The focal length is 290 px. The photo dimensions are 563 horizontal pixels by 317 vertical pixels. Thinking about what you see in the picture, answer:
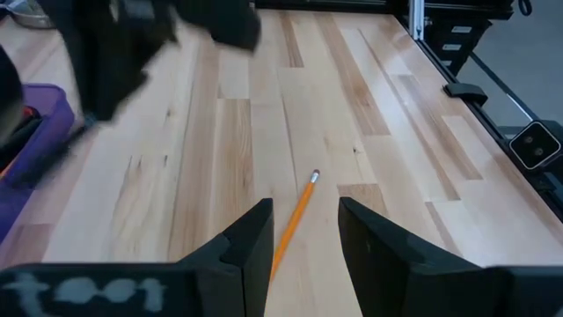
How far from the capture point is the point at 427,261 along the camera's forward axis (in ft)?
0.20

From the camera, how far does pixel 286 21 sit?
55.7cm

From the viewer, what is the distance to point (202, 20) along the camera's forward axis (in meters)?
0.16

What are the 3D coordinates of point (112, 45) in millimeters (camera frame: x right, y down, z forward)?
(-111, -75, 183)

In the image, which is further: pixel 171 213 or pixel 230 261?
pixel 171 213

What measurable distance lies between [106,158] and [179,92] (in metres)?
0.13

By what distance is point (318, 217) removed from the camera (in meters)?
0.28

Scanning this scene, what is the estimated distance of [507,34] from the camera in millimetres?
2790

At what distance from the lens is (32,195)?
26.4cm

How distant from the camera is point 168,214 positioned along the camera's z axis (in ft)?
0.87

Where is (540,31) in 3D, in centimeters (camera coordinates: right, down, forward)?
(264.1, -133.7, 289.8)

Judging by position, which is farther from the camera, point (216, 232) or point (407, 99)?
point (407, 99)

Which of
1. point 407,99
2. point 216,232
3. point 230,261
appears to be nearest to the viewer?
point 230,261

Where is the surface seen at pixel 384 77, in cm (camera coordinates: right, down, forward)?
(16.3, -13.4, 45.5)

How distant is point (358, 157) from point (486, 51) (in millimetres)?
2956

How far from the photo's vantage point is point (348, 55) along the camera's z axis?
0.49 m

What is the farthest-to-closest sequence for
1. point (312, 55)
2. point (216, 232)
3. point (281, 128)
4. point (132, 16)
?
point (312, 55) → point (281, 128) → point (216, 232) → point (132, 16)

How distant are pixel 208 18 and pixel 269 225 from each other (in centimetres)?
13.2

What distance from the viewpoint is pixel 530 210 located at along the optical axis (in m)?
0.31

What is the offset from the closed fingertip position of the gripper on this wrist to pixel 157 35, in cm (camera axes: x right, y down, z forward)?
(-9.3, -10.1, 7.5)

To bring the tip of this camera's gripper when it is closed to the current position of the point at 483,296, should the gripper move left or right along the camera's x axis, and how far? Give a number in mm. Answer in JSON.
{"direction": "right", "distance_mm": 19}

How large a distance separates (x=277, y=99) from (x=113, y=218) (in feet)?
0.80

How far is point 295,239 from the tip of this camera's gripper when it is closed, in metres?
0.16

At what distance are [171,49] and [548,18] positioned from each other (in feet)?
13.42

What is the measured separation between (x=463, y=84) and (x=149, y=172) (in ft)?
1.54

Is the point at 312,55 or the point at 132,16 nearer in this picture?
the point at 132,16

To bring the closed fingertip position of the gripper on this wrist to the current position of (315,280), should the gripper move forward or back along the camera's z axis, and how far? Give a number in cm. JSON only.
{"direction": "forward", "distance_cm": 12.8}
